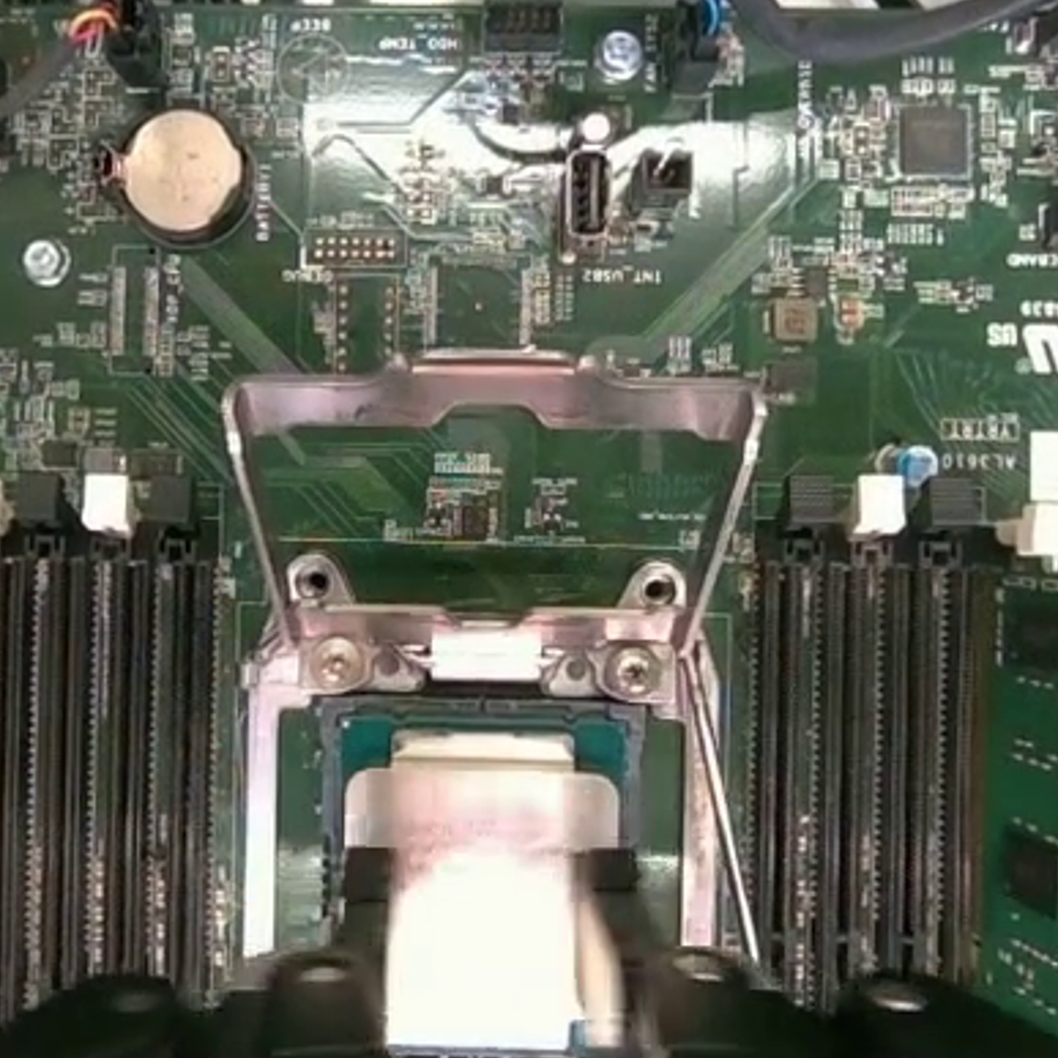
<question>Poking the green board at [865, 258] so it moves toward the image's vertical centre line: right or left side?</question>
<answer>right</answer>
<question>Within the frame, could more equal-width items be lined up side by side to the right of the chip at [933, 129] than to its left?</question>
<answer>no</answer>
